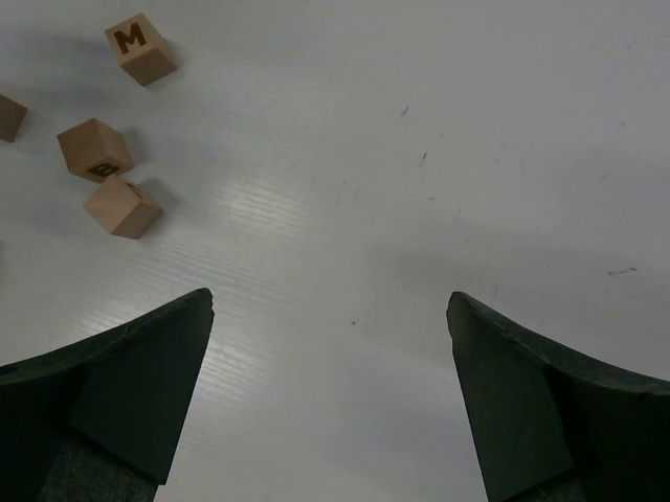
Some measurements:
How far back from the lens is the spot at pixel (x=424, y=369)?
About 26.8 centimeters
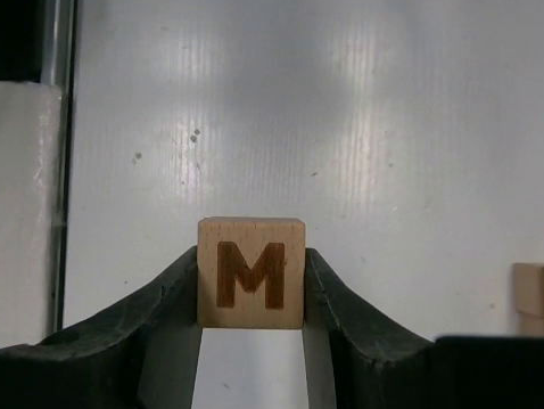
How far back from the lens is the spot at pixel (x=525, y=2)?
About 29.9 centimeters
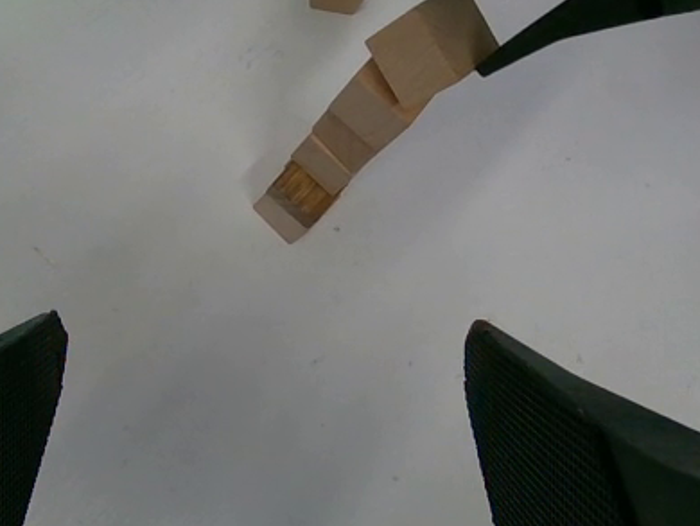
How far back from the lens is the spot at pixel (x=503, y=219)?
About 45.7 centimeters
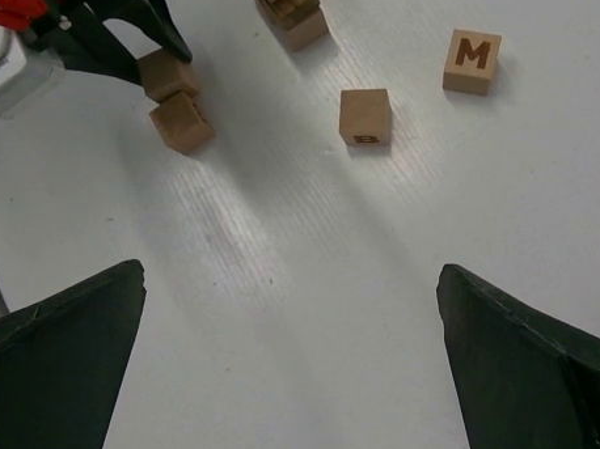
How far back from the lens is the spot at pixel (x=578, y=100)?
About 32.4 centimeters
